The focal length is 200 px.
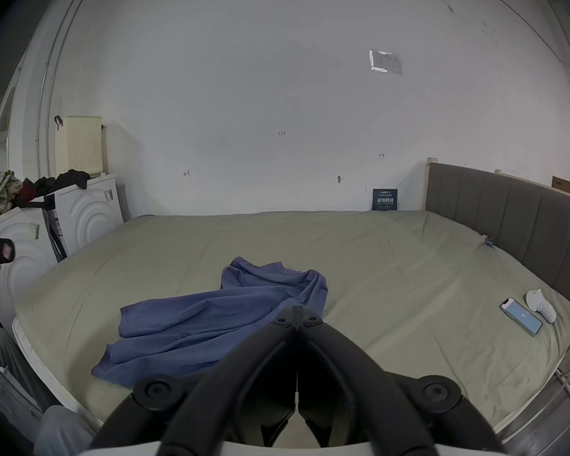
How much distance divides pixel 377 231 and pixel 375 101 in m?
0.813

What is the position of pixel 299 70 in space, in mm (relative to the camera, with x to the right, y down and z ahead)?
(71, -927, 957)

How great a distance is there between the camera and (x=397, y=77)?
90.6cm

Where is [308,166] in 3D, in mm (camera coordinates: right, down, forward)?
(134, -363, 1156)

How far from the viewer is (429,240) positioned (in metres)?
0.662

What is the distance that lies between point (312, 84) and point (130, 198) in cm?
154.2

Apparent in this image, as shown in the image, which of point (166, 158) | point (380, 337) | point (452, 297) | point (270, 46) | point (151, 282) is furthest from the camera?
point (166, 158)

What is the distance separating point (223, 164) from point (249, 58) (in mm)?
700

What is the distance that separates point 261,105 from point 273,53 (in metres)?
0.362

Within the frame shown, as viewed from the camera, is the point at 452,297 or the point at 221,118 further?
the point at 221,118

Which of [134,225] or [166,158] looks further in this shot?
[166,158]

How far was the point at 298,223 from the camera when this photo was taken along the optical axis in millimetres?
970

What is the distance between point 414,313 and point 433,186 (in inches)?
37.14

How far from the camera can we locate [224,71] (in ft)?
3.206

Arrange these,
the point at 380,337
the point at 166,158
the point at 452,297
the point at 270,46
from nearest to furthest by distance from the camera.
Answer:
the point at 380,337, the point at 452,297, the point at 270,46, the point at 166,158

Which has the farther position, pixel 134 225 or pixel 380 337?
pixel 134 225

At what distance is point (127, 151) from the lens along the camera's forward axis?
118.0cm

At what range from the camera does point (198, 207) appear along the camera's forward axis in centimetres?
128.7

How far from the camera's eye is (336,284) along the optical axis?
1.654 ft

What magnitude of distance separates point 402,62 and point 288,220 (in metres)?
1.266

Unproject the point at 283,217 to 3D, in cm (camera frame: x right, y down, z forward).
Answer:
(-0.7, -5.2, 105.9)

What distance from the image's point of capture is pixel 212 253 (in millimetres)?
697

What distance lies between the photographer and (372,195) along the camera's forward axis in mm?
1186
